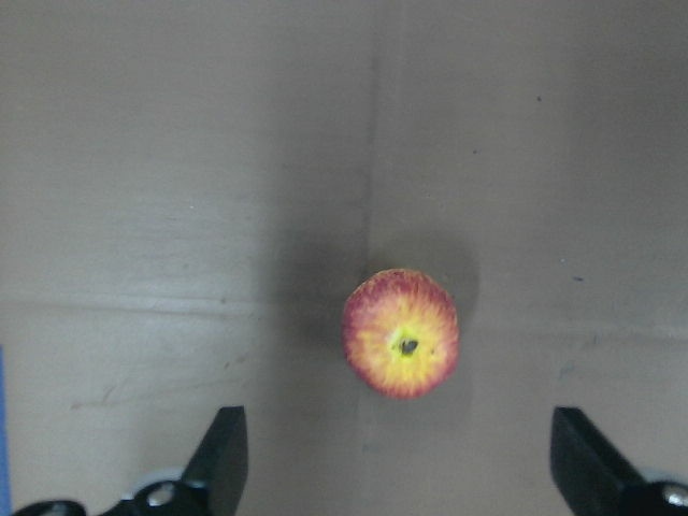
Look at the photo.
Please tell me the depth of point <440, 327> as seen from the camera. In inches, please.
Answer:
It's about 10.3 inches away.
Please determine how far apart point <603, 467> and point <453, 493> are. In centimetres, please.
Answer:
Looks like 26.1 centimetres.
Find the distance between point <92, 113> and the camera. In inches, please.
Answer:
11.7 inches, roughly.
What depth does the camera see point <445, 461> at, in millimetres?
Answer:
339 millimetres, roughly.
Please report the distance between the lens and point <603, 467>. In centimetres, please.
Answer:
10.9 centimetres, roughly.
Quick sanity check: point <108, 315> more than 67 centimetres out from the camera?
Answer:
nope
